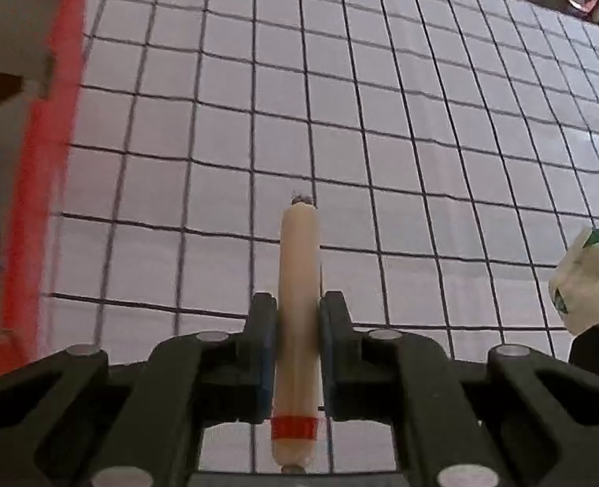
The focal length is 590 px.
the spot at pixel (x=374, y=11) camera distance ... 45 cm
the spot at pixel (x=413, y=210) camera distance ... 36 cm
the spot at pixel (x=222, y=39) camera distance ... 38 cm
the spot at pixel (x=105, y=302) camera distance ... 27 cm
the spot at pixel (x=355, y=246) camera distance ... 33 cm
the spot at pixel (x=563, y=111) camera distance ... 46 cm
